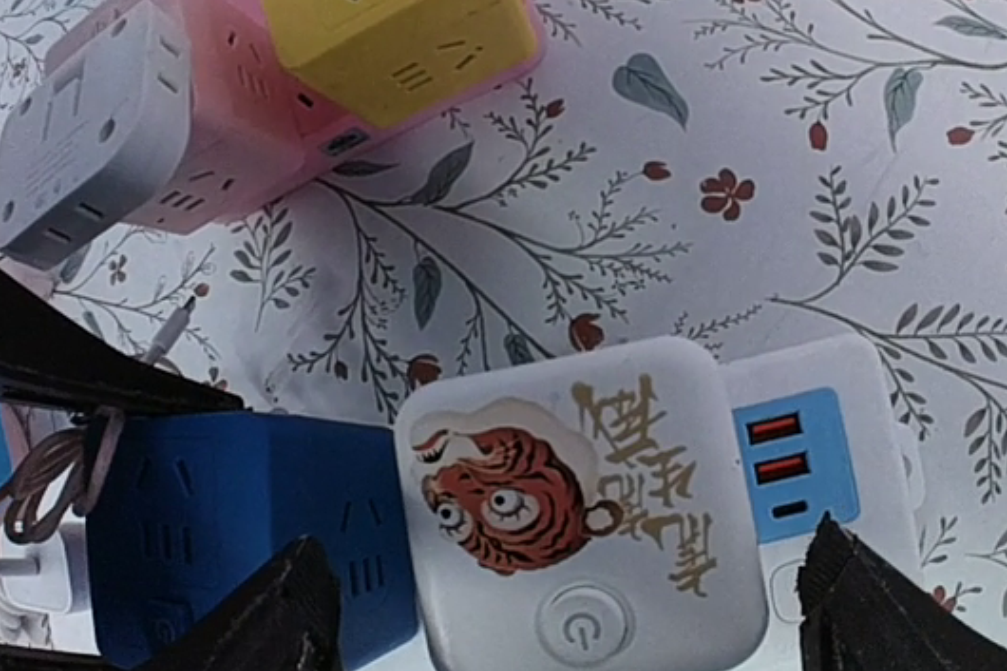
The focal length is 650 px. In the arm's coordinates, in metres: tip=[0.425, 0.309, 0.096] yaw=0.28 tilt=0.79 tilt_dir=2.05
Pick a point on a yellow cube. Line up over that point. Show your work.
Yellow cube: pixel (394, 0)
Going straight down, the gripper lands at: (568, 574)
Gap right in the picture ≈ -0.038 m
Gap up in the picture ≈ 0.118 m
Picture right, in the arm's axes = (cos(yaw), sin(yaw)) = (cos(0.28), sin(0.28)) = (0.961, 0.276)
Picture up, in the arm's axes = (-sin(yaw), cos(yaw)) = (-0.276, 0.961)
Move = gap right * picture right + gap up * picture up = -0.038 * (0.961, 0.276) + 0.118 * (-0.276, 0.961) = (-0.069, 0.103) m
New position = tip + move = (0.425, 0.309) + (-0.069, 0.103) = (0.356, 0.412) m
Length of the move = sqrt((-0.069)^2 + 0.103^2) = 0.124 m
Lined up before moving (within 0.02 m)? 0.124 >= 0.02, so no
